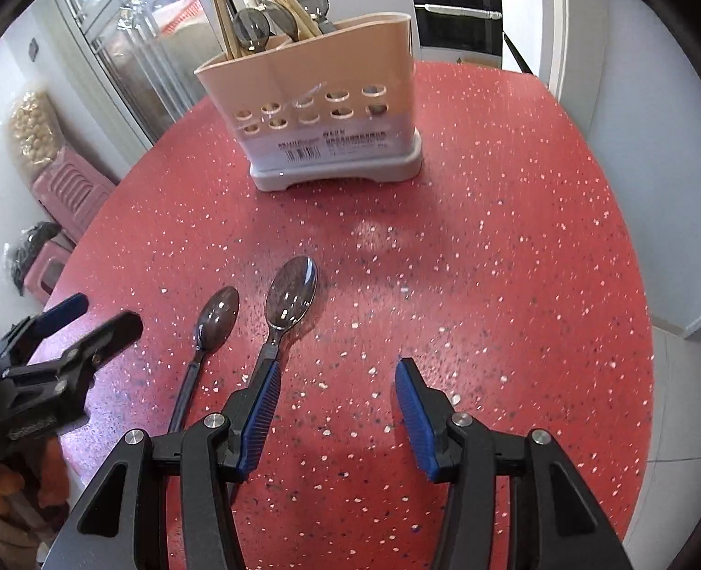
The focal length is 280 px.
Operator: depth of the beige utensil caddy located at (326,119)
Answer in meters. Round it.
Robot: 0.18 meters
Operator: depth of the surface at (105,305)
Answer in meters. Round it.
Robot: 0.23 meters
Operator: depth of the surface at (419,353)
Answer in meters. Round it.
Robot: 0.15 meters
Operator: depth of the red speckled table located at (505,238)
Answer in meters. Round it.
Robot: 0.18 meters
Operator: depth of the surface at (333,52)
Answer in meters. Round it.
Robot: 0.13 meters
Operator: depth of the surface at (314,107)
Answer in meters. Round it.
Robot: 0.17 meters
